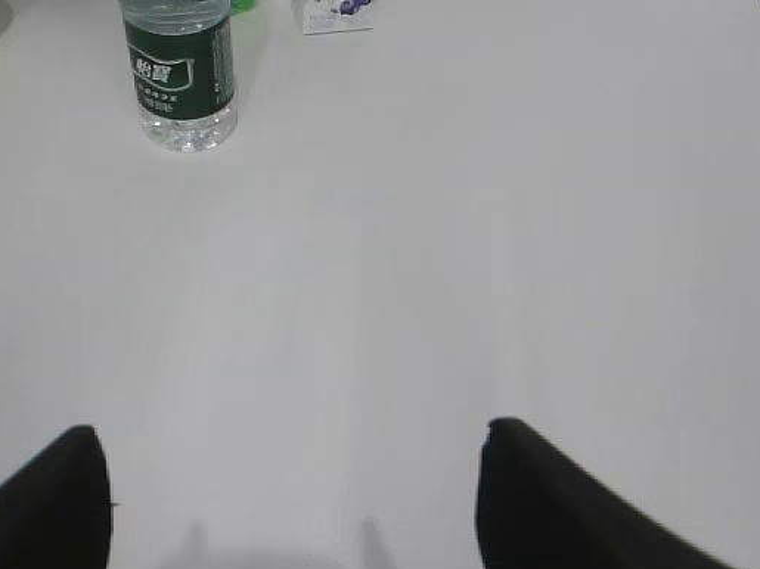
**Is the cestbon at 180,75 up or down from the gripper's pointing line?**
up

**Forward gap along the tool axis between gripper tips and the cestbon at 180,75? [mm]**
302 millimeters

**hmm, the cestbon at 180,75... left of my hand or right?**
left

